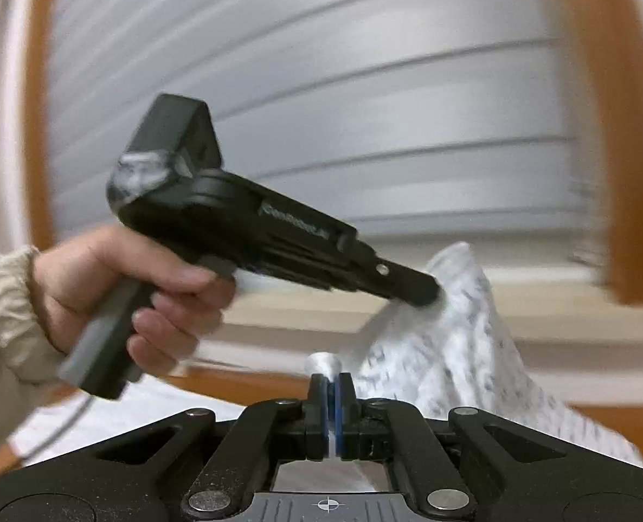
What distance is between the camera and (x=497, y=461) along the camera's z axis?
5.9 centimetres

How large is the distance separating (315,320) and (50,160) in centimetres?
107.8

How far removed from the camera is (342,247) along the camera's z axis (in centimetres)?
19.8

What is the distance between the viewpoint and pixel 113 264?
19.5 cm

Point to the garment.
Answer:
(324,361)

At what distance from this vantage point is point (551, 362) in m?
0.420

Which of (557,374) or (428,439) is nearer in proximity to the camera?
(428,439)

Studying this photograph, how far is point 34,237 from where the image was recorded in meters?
1.059

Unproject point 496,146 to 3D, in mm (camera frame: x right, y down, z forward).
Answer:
(224, -151, 475)

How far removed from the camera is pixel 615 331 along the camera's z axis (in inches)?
12.83

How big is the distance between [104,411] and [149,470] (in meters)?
0.530

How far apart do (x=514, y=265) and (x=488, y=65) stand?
276 mm

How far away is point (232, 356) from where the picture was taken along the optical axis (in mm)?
618

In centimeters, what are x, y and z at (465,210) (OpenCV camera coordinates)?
(18.8, -6.8, 50.6)

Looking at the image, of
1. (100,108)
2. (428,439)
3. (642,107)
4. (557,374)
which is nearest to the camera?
(428,439)

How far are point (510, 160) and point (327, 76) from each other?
0.910ft

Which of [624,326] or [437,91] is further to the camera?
[437,91]

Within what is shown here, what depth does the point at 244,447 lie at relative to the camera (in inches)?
2.72
